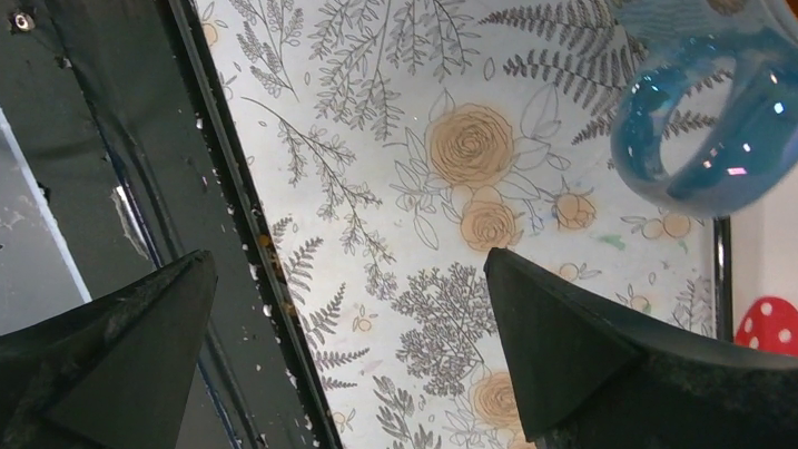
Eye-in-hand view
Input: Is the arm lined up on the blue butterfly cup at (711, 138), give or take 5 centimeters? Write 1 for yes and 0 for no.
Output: 0
